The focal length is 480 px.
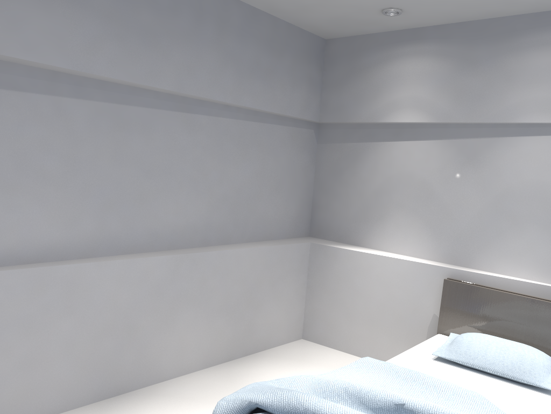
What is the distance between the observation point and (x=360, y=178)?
4.29 m

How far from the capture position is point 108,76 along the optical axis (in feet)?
9.15

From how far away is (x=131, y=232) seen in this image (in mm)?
3185

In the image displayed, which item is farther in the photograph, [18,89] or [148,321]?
[148,321]

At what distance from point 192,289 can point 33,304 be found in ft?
3.55

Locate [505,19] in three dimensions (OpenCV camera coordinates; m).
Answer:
(1.64, -1.34, 3.41)

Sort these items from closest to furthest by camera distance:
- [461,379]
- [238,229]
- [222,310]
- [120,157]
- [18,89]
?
[18,89] < [461,379] < [120,157] < [222,310] < [238,229]

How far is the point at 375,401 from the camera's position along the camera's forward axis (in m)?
2.17

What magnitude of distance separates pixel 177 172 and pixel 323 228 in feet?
5.56

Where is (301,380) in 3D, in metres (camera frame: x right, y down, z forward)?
(0.13, 0.89, 2.45)

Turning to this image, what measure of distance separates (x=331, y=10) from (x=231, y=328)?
255 cm

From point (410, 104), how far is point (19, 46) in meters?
2.80

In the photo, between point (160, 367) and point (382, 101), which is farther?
point (382, 101)

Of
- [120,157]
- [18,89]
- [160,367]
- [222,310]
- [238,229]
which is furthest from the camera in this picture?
[238,229]

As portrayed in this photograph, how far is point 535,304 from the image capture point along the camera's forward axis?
3.16 metres

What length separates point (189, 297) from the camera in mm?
3426

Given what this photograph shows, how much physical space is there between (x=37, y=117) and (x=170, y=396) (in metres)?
1.92

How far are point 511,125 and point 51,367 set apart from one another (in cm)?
344

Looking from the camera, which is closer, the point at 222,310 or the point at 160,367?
the point at 160,367

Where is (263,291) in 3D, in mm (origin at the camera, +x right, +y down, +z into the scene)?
(-100, 699, 3961)

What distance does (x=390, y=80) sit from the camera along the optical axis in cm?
398

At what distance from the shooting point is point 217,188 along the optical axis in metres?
3.71

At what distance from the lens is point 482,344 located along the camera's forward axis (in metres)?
2.96
